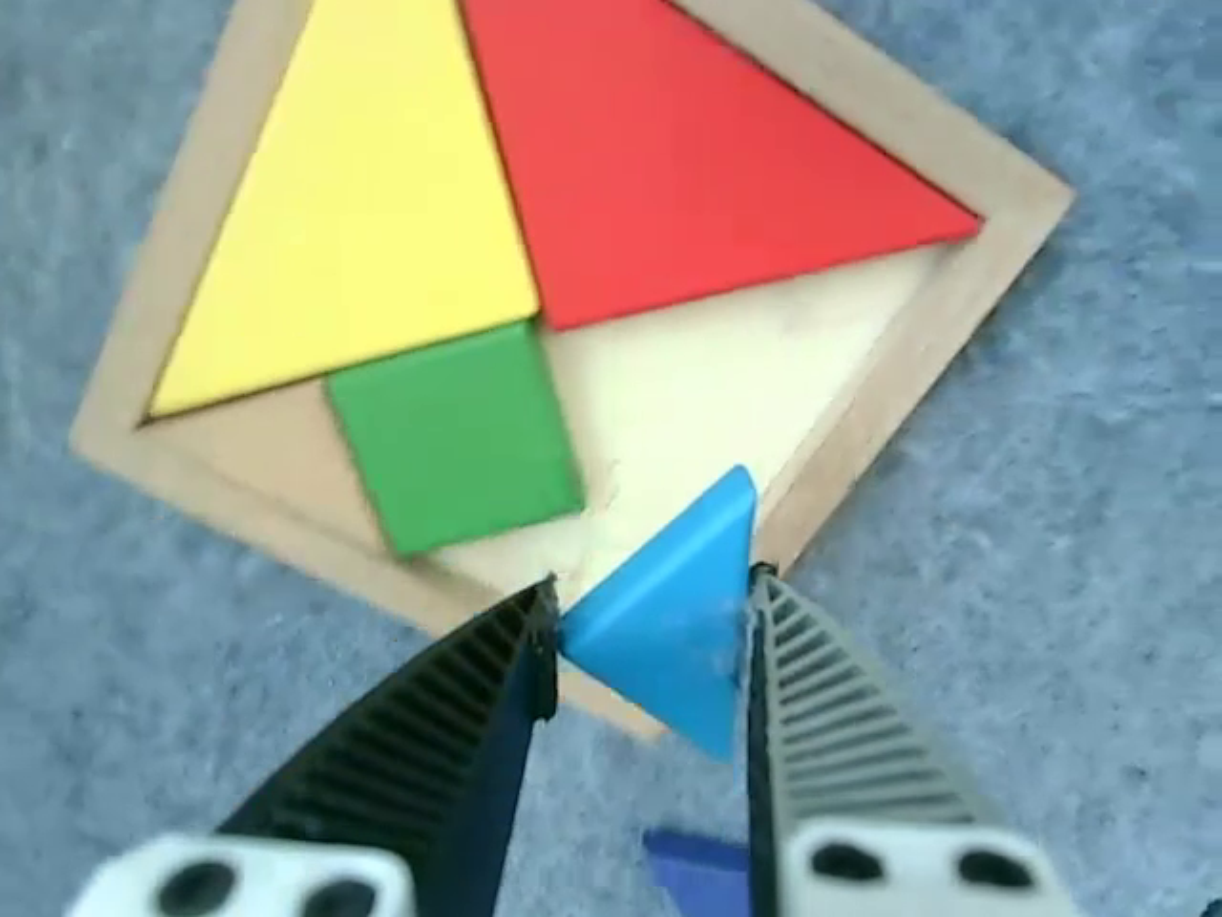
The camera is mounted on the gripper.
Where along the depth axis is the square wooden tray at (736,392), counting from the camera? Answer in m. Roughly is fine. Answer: About 0.15 m.
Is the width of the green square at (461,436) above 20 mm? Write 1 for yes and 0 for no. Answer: 1
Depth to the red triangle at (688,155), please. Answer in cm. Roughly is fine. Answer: About 12 cm.
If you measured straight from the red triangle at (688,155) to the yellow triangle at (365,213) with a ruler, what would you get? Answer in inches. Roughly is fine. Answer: About 2 in.
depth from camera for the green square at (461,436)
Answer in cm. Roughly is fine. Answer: About 14 cm.
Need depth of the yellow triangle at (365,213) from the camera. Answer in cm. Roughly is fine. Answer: About 13 cm.
